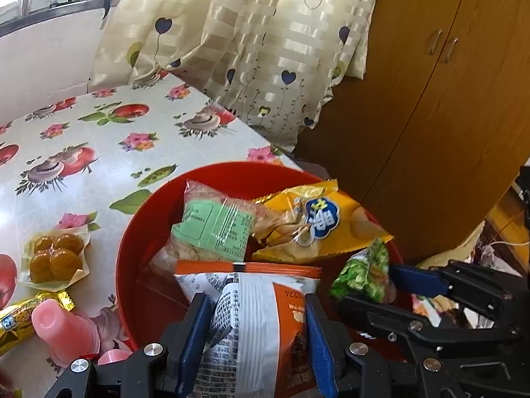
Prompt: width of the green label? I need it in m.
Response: 0.045

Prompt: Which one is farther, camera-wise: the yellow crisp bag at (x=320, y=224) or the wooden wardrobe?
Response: wooden wardrobe

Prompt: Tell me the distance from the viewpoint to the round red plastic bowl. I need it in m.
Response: 0.163

